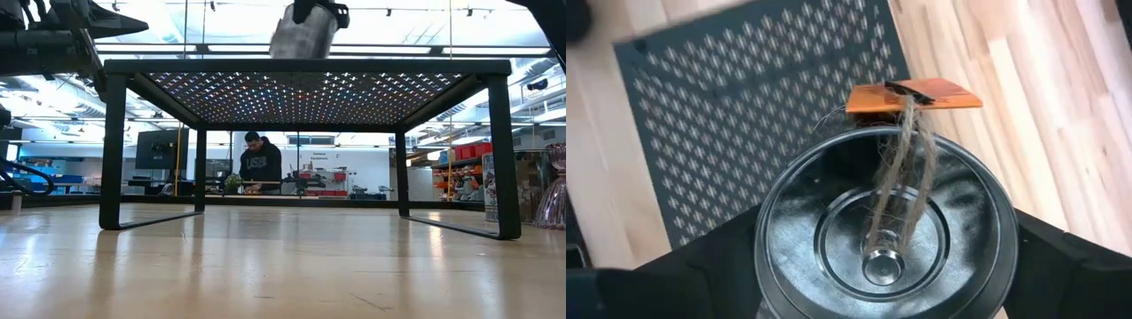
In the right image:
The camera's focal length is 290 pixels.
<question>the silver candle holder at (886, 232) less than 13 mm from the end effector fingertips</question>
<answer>No.</answer>
